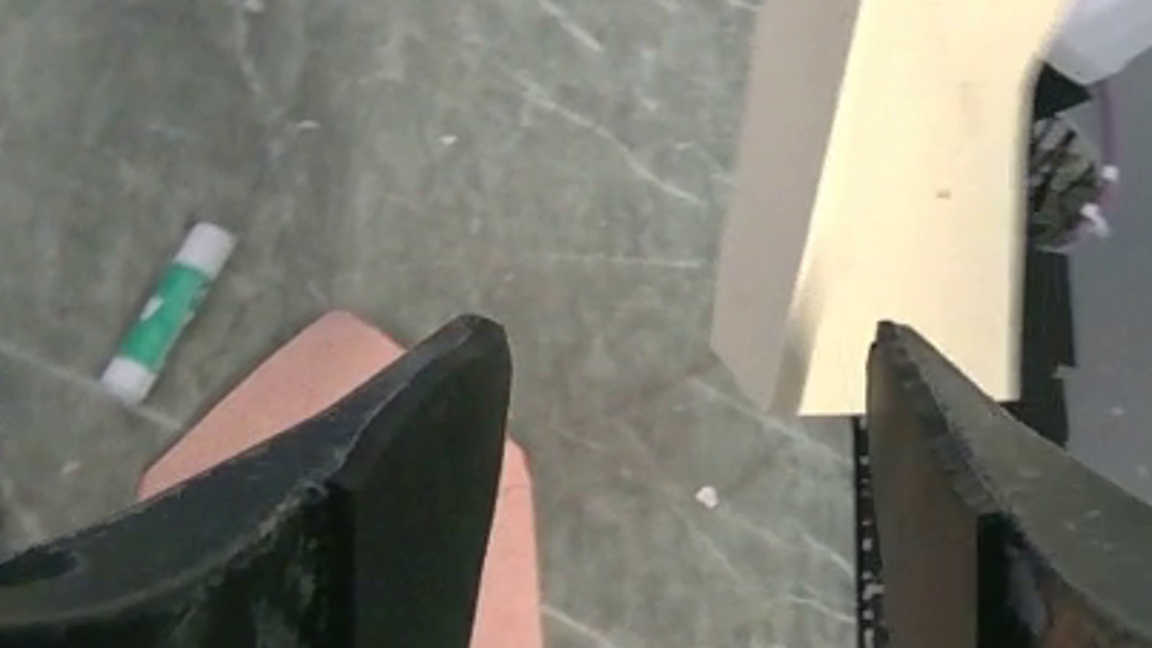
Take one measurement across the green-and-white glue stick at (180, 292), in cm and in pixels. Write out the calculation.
Real size ≈ 8.4 cm
Endpoints: (117, 397), (219, 228)
Size in the image = √((219 − 117)² + (397 − 228)²) = 197 px
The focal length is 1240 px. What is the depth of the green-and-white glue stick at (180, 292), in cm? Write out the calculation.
Distance = focal length × real size / size in the image = 1240 × 8.4 / 197 = 52.9 cm
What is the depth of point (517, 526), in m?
0.551
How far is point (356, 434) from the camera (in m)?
0.102
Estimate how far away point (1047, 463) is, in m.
0.099
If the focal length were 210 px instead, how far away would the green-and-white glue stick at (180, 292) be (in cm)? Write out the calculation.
Distance = focal length × real size / size in the image = 210 × 8.4 / 197 = 9.0 cm
